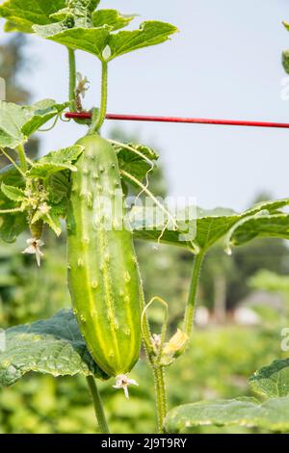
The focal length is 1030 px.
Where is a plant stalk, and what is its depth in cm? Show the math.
Pixel: (193, 294)
Edges: (188, 336), (200, 252)
Span in pixels = √((200 - 188)² + (336 - 252)²) = 85 px
Physical span ≈ 5.4 cm
Distance = focal length · physical span / span in pixels = 1030 · 5.4 / 85 = 65.4 cm
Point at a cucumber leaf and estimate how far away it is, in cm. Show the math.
Pixel: (106, 39)
Edges: (39, 35), (175, 31)
Span in pixels = √((175 - 39)² + (35 - 31)²) = 136 px
Physical span ≈ 7.8 cm
Distance = focal length · physical span / span in pixels = 1030 · 7.8 / 136 = 59.1 cm
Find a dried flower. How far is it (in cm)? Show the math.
Pixel: (35, 249)
Edges: (31, 238), (39, 264)
Span in pixels = √((39 - 31)² + (264 - 238)²) = 27 px
Physical span ≈ 1.6 cm
Distance = focal length · physical span / span in pixels = 1030 · 1.6 / 27 = 61.0 cm
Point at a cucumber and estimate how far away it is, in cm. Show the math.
Pixel: (102, 261)
Edges: (89, 136), (116, 375)
Span in pixels = √((116 - 89)² + (375 - 136)²) = 241 px
Physical span ≈ 13.6 cm
Distance = focal length · physical span / span in pixels = 1030 · 13.6 / 241 = 58.1 cm
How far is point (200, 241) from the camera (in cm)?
66.5
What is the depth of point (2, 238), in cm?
68.3
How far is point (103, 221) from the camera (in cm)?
58.5
